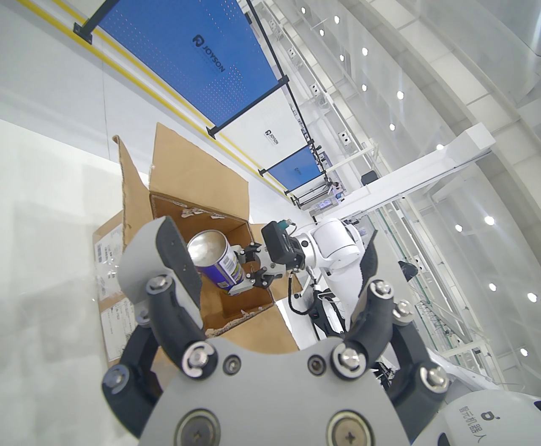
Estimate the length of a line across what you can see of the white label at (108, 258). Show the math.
True span: about 10.4 cm
Opposite edges: (108, 233), (108, 297)
Apparent span = 297 - 233 = 64 px
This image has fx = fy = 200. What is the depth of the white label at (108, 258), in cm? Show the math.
Distance = focal length * true span / apparent span = 200 * 10.4 / 64 = 32.5 cm
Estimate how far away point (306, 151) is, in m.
3.584
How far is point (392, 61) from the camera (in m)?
5.941
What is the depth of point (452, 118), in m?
5.280
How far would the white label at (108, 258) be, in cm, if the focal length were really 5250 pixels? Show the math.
Distance = focal length * true span / apparent span = 5250 * 10.4 / 64 = 853.1 cm
